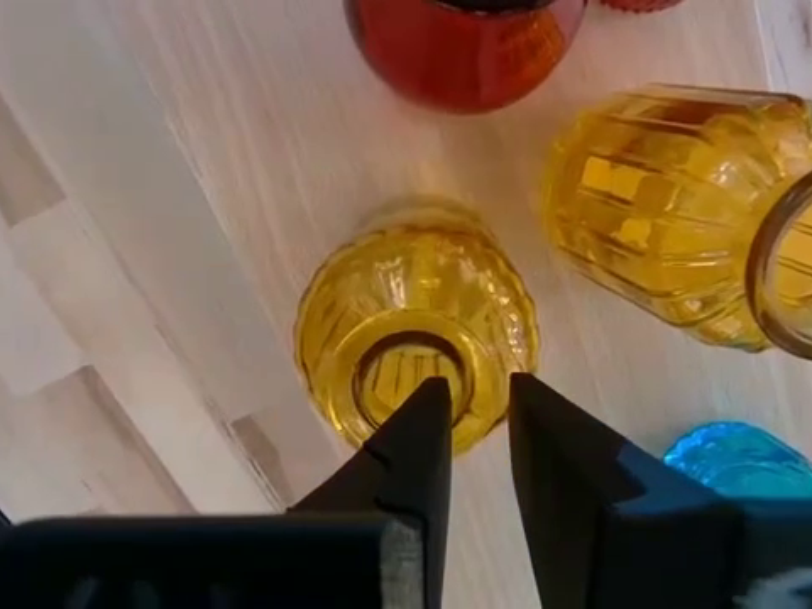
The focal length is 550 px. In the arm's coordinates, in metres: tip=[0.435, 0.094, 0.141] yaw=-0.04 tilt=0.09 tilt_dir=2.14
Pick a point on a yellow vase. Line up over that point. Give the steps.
Yellow vase: at (413, 330)
Spot straight below the gripper: (477, 373)
Offset right in the image ≈ -0.014 m
Offset up in the image ≈ 0.009 m
Image right, in the arm's axes = (cos(yaw), sin(yaw)) = (cos(-0.04), sin(-0.04)) = (0.999, -0.040)
Image up, in the arm's axes = (-sin(yaw), cos(yaw)) = (0.040, 0.999)
Move = offset right × image right + offset up × image up = -0.014 × (0.999, -0.040) + 0.009 × (0.040, 0.999) = (-0.014, 0.010) m
Target = tip + move = (0.435, 0.094) + (-0.014, 0.010) = (0.421, 0.104) m
Distance to move = √((-0.014)² + 0.010²) = 0.017 m
Lined up already (within 0.02 m)? 0.017 < 0.02, so yes
